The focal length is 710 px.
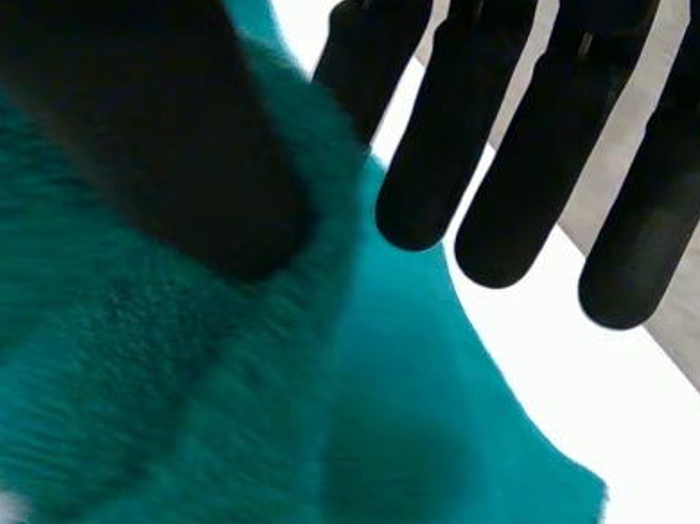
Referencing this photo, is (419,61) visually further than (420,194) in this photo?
Yes

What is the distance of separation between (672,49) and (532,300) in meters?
0.244

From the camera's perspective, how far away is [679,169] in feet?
0.405

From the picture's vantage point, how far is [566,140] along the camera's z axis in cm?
13.7

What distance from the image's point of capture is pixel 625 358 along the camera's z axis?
0.480 m

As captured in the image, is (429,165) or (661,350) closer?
(429,165)

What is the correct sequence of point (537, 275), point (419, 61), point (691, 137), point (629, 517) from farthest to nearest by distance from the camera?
1. point (419, 61)
2. point (537, 275)
3. point (629, 517)
4. point (691, 137)

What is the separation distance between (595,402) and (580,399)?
14 mm

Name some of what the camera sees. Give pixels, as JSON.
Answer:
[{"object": "towel", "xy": [280, 512]}]

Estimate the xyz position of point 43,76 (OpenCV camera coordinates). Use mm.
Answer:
(-30, -18, 72)

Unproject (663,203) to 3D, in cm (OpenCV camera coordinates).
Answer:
(5.6, -1.1, 12.4)

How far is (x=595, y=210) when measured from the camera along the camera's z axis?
0.577 meters

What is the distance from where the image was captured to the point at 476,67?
0.138m

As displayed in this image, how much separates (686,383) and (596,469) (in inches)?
8.93

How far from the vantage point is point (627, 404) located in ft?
1.393

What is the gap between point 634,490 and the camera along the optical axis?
35.5 centimetres

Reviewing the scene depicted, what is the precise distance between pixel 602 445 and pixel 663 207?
0.278 meters

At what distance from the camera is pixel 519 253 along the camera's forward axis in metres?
0.140
